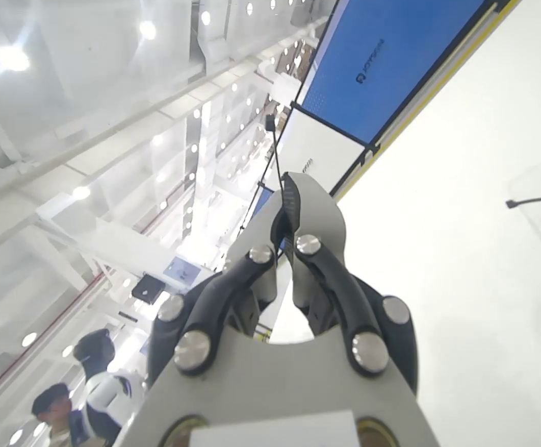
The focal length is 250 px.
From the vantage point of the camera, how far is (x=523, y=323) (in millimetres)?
146

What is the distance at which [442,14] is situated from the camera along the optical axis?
1429mm

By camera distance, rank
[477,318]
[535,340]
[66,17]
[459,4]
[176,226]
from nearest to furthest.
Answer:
[535,340] → [477,318] → [459,4] → [66,17] → [176,226]

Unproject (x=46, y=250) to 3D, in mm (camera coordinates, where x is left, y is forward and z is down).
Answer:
(5246, 6018, 554)

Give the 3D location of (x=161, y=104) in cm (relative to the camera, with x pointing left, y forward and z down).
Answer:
(342.4, 721.4, -389.1)

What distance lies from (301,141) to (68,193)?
558.9 cm

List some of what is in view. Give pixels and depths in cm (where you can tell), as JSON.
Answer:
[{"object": "table", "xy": [470, 166], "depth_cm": 24.1}, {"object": "zip tie", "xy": [276, 155]}]

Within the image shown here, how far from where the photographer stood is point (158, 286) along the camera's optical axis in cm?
557.5

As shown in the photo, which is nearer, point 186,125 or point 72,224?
point 72,224

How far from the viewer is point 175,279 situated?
564.4 cm

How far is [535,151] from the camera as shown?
0.580ft

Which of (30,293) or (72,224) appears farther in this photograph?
(30,293)

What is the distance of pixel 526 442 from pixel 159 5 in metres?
9.00

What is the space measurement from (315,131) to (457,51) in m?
1.42

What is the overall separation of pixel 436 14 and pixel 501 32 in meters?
2.00

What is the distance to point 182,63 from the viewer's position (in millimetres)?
7307

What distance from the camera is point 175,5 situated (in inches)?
240.20

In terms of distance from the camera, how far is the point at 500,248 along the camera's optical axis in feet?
0.59
